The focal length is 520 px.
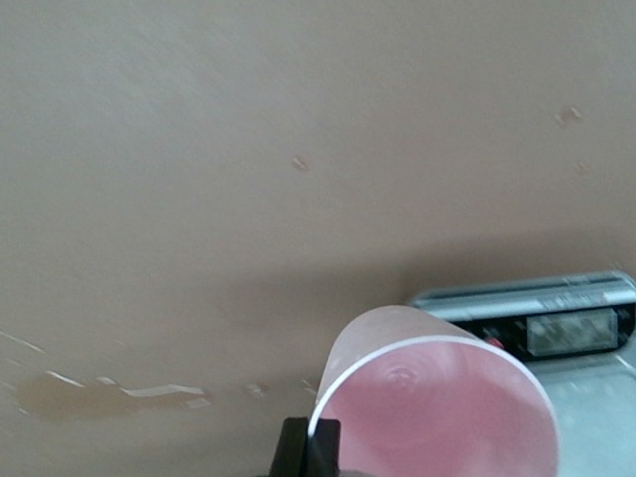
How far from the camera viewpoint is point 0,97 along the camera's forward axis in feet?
0.956

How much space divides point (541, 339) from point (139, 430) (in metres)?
0.250

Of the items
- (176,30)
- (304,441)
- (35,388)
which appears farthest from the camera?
(35,388)

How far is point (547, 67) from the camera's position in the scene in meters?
0.302

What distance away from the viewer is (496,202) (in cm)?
31.2

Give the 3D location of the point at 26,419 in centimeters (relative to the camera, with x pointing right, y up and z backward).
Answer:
(-17.5, -10.9, -31.6)

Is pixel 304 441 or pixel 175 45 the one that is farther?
pixel 175 45

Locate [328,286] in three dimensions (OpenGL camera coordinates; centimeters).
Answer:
(0.7, -2.9, -31.4)

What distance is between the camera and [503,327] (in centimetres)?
30.0

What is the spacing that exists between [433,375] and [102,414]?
8.11 inches

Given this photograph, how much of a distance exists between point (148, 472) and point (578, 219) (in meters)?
0.311

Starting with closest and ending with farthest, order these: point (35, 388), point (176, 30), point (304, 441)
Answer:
point (304, 441) → point (176, 30) → point (35, 388)

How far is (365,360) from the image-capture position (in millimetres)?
149

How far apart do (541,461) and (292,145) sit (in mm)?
207

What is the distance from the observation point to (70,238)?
303 mm

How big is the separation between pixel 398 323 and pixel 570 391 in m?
0.168

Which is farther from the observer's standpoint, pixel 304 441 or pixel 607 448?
pixel 607 448

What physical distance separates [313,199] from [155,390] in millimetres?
151

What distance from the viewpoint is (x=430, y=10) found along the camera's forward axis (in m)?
0.295

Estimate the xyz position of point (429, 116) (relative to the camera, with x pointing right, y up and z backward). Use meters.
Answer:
(0.065, 0.071, -0.303)

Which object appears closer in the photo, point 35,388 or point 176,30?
point 176,30

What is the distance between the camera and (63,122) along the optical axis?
0.967ft

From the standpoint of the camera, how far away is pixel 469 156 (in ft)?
1.009
